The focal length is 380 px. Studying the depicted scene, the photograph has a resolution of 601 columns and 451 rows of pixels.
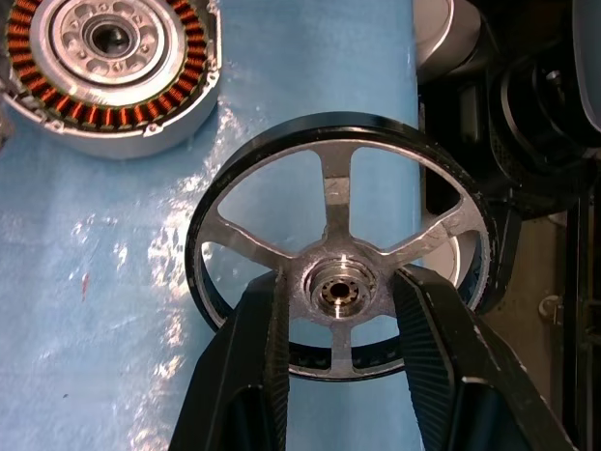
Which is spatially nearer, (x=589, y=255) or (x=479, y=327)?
(x=479, y=327)

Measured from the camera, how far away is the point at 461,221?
0.298 feet

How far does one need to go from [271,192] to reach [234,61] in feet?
0.22

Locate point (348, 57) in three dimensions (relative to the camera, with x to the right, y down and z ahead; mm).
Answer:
(26, -93, 209)

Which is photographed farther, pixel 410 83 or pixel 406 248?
pixel 410 83

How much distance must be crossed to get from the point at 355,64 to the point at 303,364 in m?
0.17

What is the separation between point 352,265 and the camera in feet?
0.31

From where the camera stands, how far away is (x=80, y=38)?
0.473 feet

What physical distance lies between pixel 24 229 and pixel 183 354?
0.274 feet

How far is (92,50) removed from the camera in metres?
0.15

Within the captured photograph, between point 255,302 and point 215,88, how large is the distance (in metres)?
0.11

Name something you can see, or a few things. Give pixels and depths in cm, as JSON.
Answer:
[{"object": "spoked rotor", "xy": [332, 195], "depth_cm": 9.0}]

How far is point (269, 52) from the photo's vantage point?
19.3 centimetres

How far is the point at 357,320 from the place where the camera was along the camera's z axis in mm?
101

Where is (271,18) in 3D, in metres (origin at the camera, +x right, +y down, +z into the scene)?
(-0.015, -0.107, 0.196)

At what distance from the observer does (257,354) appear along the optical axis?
6.5cm

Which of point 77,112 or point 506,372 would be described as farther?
point 77,112

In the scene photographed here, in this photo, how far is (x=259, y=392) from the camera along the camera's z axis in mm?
60
